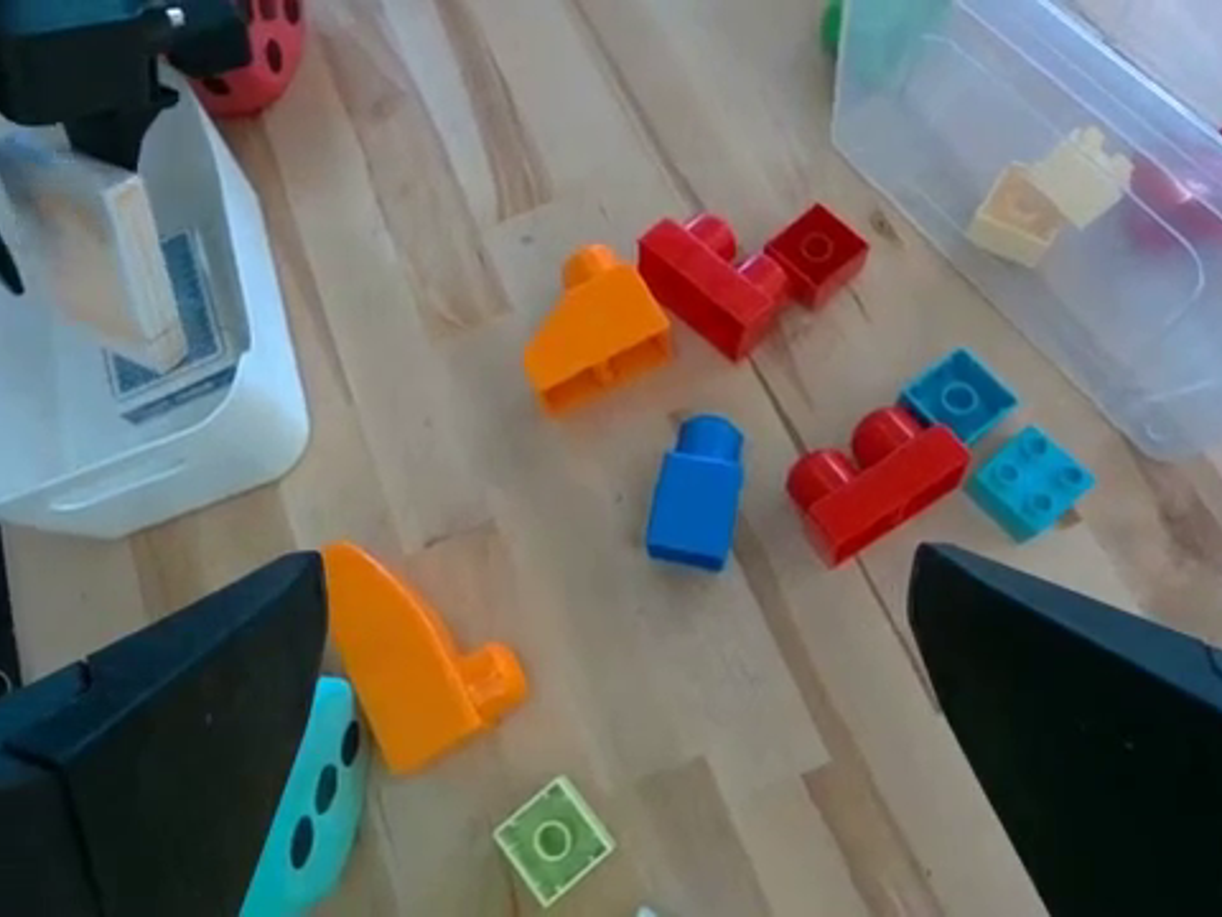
If the orange block near (x=439, y=691) were stacked directly on top of the blue peg block near (x=686, y=536), which way would the orange block near (x=439, y=691) have to shift sideways in the image: left or right? right
Which direction, right or left, must x grow across the image so that the blue peg block near (x=686, y=536) gets a smaller x than the orange block near (x=439, y=691)? left
Reading the image from its top edge downward, does the blue peg block near (x=686, y=536) come after the orange block near (x=439, y=691)? no
